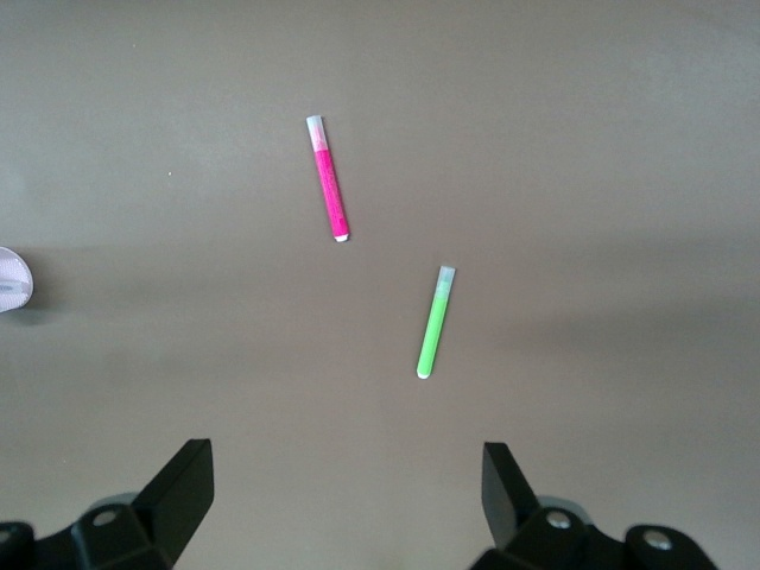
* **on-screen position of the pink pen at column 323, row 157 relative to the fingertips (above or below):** Above
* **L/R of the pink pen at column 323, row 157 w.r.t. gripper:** Left
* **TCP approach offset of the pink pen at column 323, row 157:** 34.0 cm
